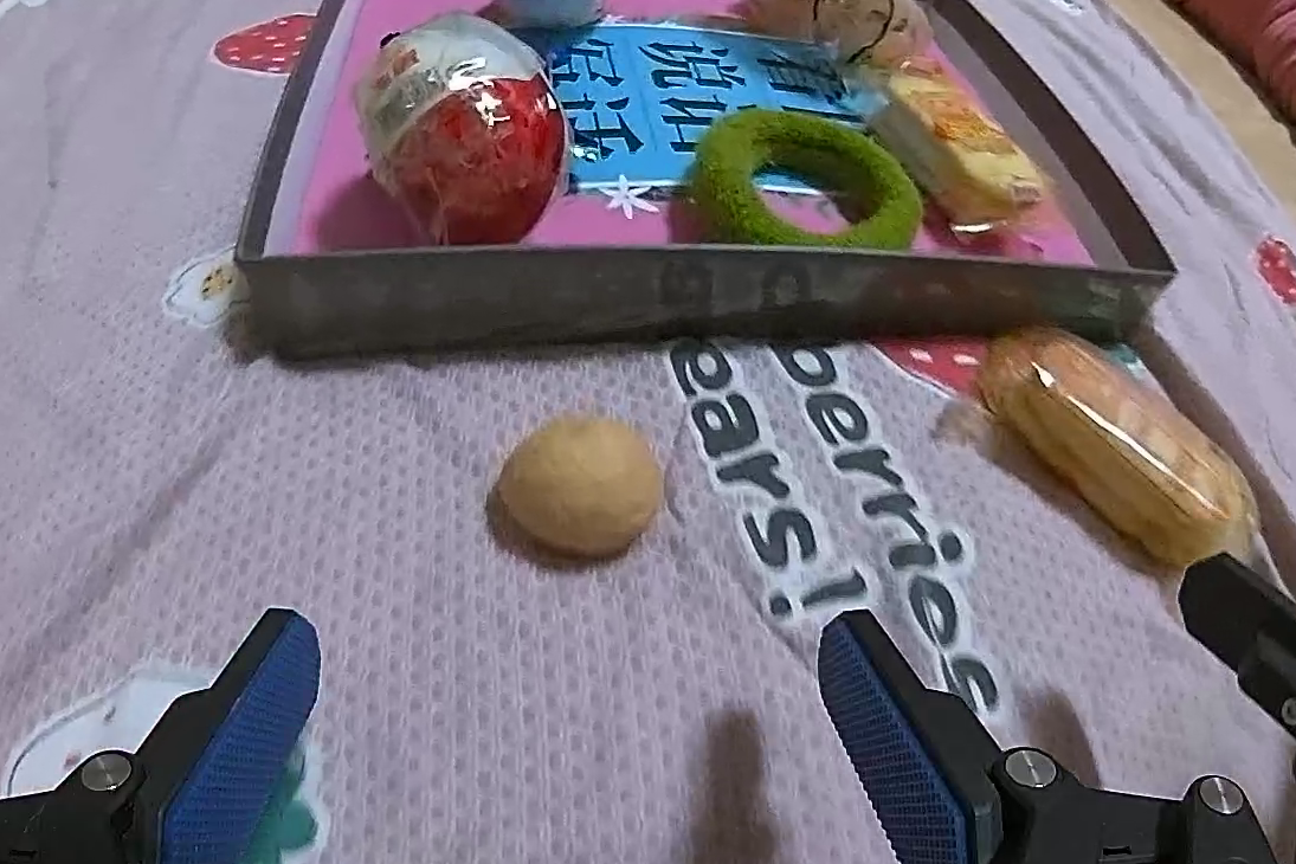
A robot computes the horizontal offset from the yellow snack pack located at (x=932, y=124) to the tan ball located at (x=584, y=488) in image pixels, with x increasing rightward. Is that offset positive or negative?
negative
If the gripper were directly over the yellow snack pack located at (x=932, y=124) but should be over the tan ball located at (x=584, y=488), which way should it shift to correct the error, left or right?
left
